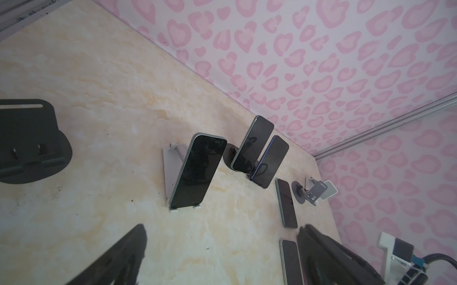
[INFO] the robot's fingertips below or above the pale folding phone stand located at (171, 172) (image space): below
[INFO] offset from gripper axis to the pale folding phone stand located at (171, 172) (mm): left 104; down 114
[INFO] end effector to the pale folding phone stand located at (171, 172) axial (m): 0.211
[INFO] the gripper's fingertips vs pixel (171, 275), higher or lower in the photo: higher
